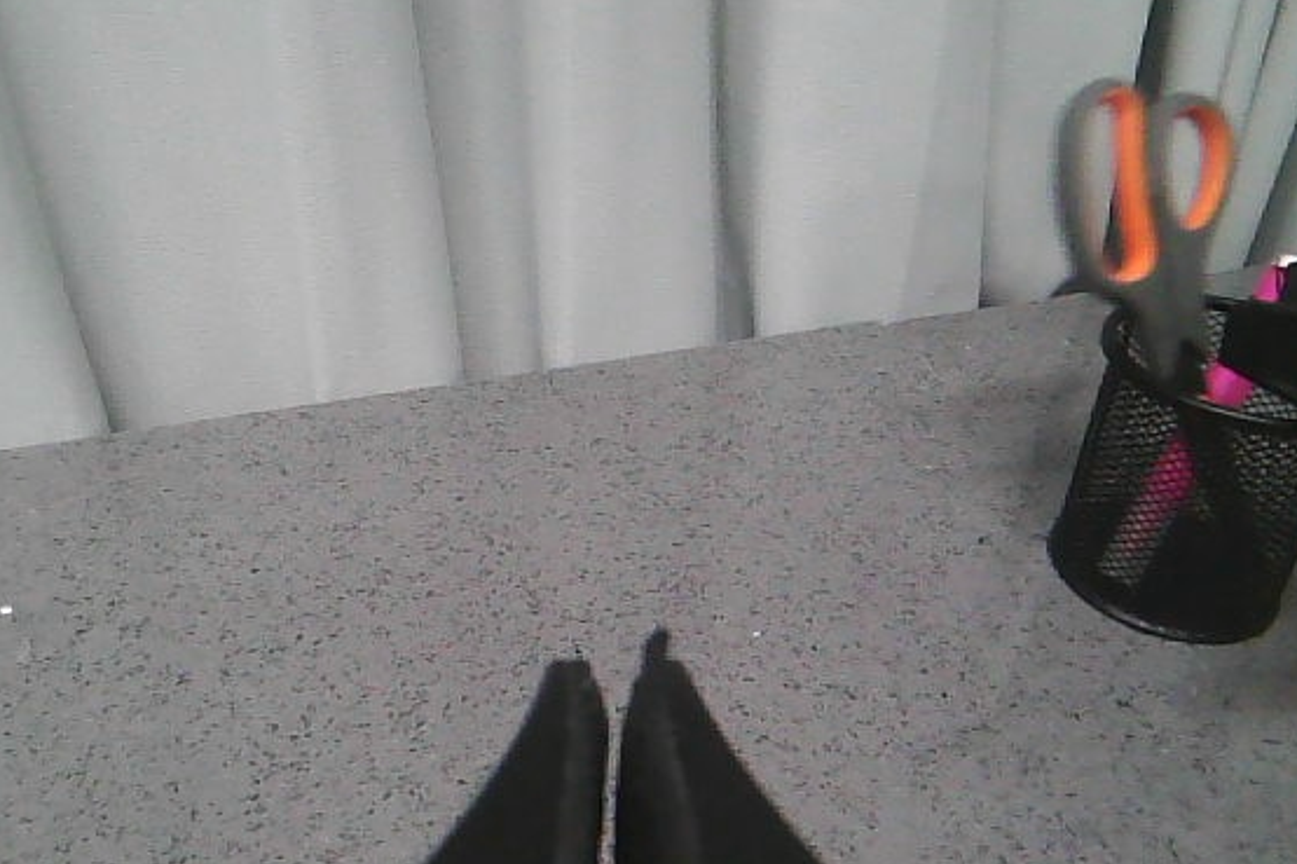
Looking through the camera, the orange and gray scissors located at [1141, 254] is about 0.376 m away.
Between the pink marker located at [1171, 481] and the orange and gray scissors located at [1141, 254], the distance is 0.077 m.
